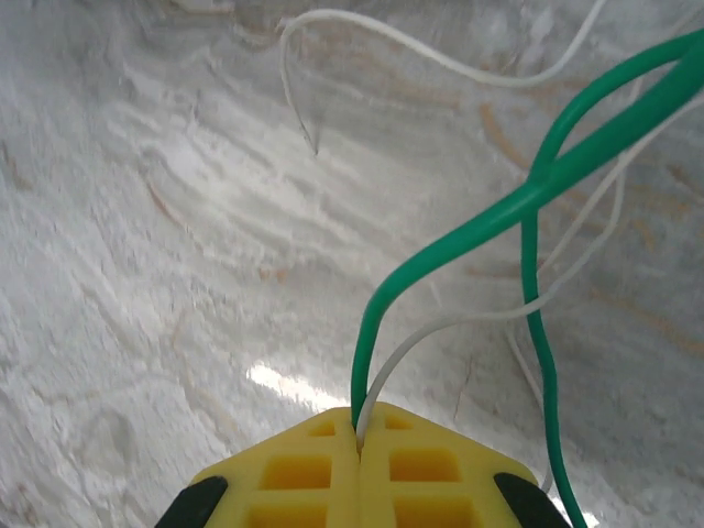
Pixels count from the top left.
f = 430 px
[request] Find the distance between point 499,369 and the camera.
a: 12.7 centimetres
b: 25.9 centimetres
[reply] a
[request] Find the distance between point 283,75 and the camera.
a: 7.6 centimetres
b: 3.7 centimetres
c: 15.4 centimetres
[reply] c
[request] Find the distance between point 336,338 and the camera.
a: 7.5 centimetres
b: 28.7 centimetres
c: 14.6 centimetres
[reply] c
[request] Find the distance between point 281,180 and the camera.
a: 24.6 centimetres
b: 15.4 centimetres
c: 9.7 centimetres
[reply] b
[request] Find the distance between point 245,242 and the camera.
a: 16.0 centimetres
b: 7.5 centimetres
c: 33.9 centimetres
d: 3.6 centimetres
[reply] a
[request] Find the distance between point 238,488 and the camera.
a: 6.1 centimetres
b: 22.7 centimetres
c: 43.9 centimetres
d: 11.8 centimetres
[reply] a
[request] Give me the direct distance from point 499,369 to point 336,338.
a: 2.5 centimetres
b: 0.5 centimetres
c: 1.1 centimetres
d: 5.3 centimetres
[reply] d
